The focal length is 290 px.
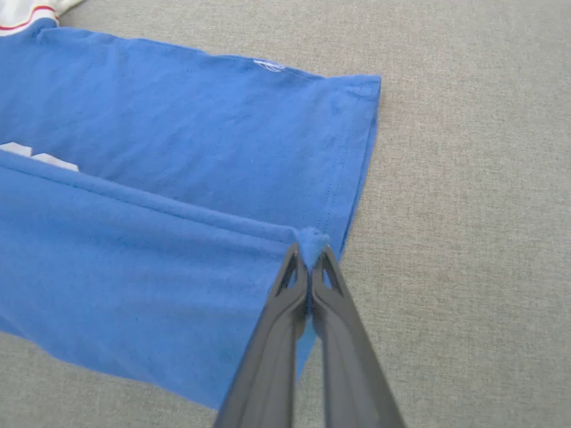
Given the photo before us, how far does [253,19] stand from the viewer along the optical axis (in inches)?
10.41

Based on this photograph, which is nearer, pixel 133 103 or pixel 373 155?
pixel 373 155

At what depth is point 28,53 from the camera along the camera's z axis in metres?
0.265

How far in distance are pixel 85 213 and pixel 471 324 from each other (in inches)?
9.18

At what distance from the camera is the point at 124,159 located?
0.706ft

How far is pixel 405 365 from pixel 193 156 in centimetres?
19.1

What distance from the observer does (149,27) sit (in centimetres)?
26.8

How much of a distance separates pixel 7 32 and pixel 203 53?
18.7cm

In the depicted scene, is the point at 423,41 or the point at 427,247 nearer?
the point at 427,247

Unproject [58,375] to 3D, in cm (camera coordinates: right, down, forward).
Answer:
(-14.1, 10.1, 18.8)

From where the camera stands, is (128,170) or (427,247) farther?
(128,170)

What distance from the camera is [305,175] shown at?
7.79 inches

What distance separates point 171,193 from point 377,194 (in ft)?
0.452

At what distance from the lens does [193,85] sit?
233 mm

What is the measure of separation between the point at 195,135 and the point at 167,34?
117mm

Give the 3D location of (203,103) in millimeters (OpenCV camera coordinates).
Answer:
(-61, -83, 226)

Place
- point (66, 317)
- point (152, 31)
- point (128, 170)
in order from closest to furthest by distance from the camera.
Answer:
point (66, 317) < point (128, 170) < point (152, 31)

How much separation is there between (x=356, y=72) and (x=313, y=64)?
0.117 feet

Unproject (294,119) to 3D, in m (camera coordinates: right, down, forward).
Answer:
(0.007, -0.069, 0.214)

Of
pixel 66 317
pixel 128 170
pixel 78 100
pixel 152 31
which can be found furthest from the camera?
pixel 152 31

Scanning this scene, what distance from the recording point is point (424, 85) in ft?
0.725

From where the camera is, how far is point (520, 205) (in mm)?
183

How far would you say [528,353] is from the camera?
16.0 cm
